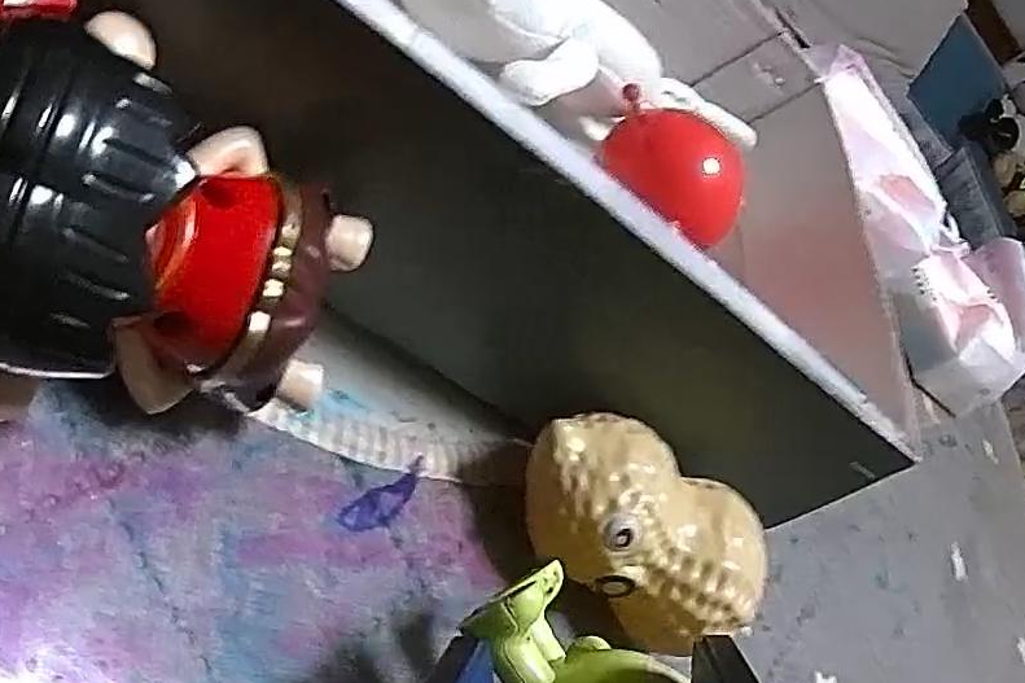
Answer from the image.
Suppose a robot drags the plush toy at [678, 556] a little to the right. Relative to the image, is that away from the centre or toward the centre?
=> away from the centre
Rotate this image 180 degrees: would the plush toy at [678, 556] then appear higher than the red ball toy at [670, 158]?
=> yes
